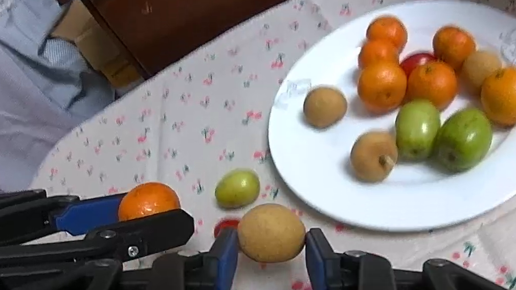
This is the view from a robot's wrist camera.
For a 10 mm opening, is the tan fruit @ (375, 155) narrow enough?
No.
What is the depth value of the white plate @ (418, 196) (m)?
0.191 m.
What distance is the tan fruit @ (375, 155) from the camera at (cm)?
20.0 cm.
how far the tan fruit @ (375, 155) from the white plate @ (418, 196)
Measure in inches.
1.3 in.
